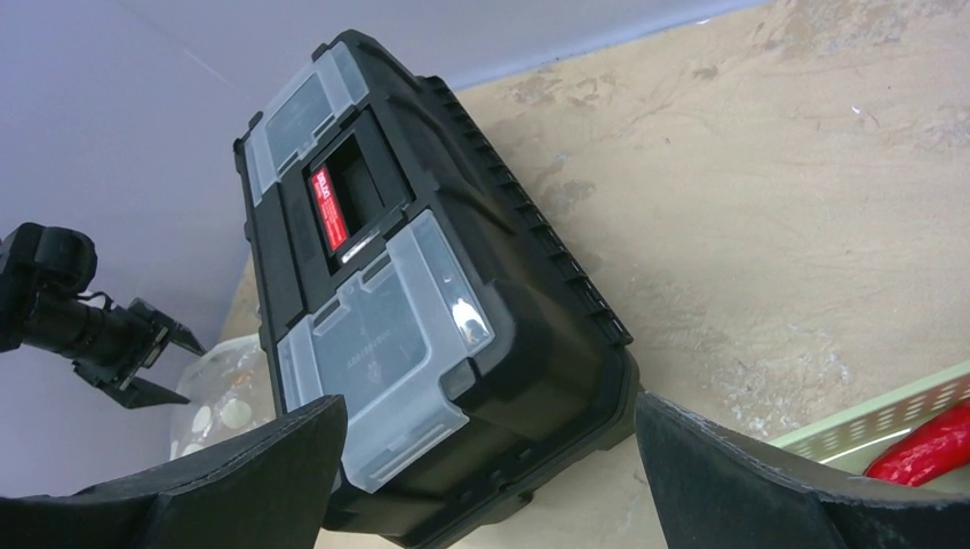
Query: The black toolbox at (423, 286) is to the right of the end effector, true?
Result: no
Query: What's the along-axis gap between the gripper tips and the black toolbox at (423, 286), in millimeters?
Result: About 118 mm along the axis.
